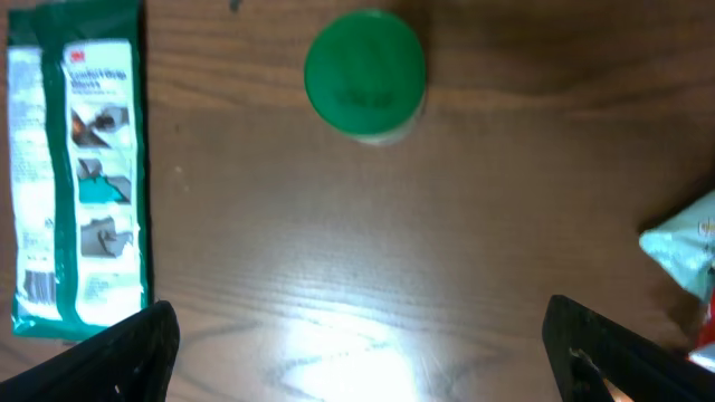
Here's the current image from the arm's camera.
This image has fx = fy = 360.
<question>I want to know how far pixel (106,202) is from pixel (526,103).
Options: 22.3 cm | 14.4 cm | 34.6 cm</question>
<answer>34.6 cm</answer>
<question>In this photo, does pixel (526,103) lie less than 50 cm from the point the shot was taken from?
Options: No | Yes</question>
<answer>Yes</answer>
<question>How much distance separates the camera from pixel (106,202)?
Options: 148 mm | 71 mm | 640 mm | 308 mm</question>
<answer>308 mm</answer>
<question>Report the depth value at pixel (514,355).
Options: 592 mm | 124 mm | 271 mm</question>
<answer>271 mm</answer>
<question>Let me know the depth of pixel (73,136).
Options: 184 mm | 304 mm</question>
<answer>304 mm</answer>
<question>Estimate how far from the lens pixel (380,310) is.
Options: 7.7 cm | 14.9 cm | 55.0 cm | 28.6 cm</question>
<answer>28.6 cm</answer>
